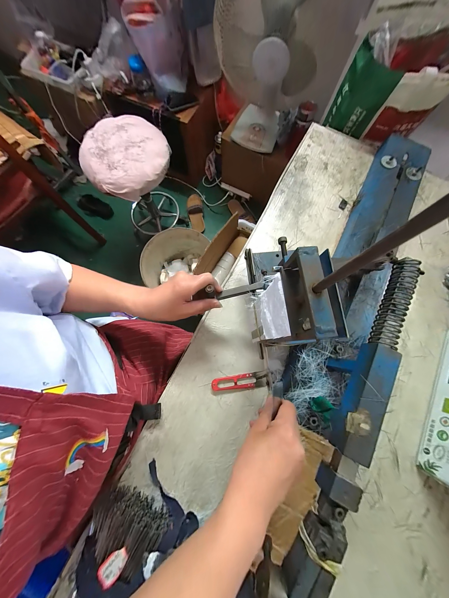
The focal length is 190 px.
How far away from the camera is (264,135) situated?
0.953 metres

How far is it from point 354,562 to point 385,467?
0.492 ft

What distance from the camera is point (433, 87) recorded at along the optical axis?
407 millimetres

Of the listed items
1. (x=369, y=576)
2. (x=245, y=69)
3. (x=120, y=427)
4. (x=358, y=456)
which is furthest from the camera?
(x=245, y=69)

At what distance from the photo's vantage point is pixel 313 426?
11.89 inches

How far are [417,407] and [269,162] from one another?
1118 mm

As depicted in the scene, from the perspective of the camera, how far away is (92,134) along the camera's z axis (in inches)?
29.25

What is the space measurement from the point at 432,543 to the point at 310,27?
144.0 centimetres

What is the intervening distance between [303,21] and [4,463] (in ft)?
4.097

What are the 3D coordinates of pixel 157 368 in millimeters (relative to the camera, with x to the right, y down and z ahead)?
(-136, 141, 393)

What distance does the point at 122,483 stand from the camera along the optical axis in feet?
1.057

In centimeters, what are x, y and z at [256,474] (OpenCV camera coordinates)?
(3.4, 18.7, 20.6)

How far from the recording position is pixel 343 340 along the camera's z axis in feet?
1.113

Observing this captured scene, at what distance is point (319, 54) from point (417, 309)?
1.151 meters

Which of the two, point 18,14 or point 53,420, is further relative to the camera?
point 18,14

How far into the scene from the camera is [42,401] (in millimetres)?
162

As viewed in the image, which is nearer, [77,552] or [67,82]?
[77,552]

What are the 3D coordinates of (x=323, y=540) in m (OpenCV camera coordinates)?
(0.095, 0.232, 0.186)

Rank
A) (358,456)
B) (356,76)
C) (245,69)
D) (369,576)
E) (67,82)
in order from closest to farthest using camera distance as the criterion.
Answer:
1. (358,456)
2. (369,576)
3. (356,76)
4. (245,69)
5. (67,82)

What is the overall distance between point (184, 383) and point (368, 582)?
0.421 metres

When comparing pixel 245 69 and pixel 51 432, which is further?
pixel 245 69

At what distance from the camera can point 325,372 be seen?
322 millimetres

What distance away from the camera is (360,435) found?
20.9cm
